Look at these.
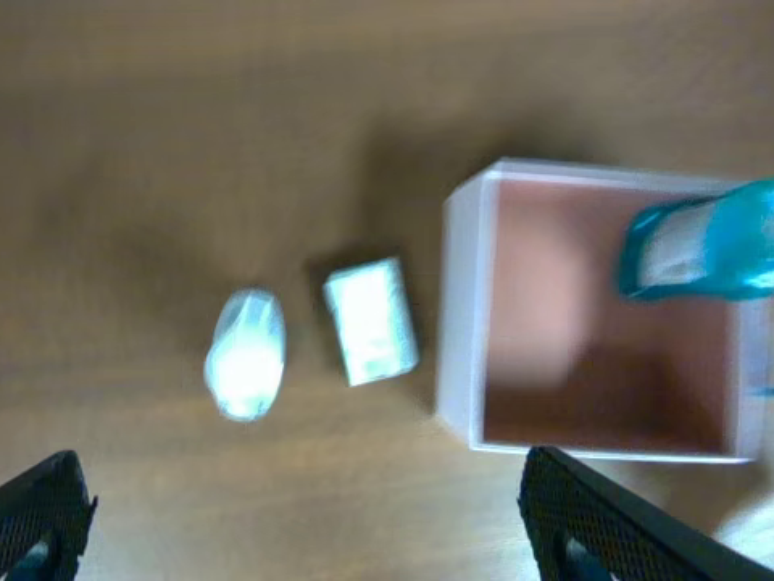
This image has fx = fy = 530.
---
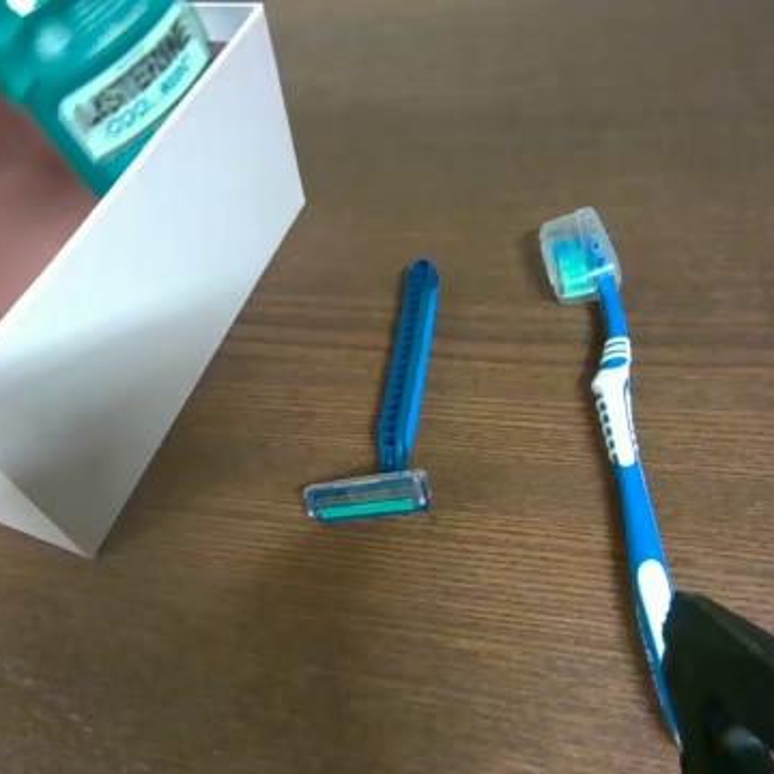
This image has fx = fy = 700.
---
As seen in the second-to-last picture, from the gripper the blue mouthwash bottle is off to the right.
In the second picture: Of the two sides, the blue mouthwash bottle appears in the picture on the left.
